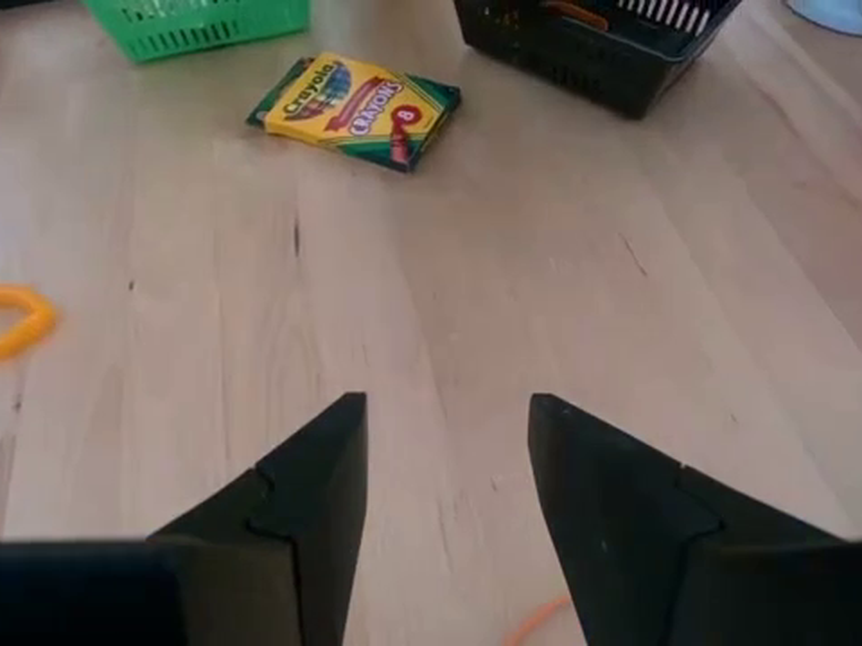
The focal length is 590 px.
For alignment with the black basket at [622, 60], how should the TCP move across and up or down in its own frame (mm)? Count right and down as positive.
106, -77
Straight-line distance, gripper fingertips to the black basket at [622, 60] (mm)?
275
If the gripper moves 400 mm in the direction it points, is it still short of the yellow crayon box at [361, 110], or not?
No.
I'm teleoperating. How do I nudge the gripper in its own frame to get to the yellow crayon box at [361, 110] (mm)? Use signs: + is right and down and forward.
-35, -51, 270
